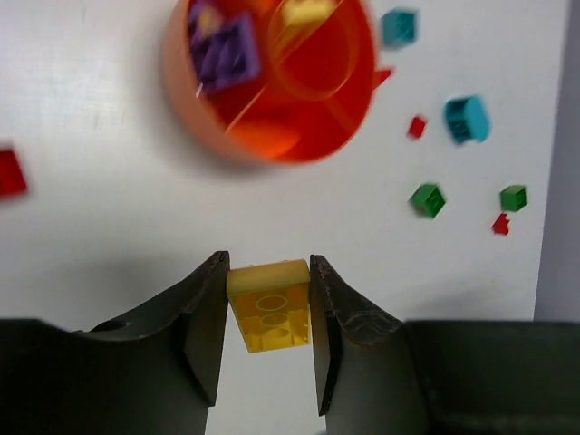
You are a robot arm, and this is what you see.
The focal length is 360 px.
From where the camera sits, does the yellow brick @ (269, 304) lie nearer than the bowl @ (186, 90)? yes
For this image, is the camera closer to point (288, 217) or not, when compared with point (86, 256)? no
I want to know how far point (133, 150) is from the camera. 28.4cm
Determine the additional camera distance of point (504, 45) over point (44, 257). 23.5cm
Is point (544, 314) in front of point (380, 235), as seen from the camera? no
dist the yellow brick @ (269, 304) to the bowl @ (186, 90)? 15.0cm
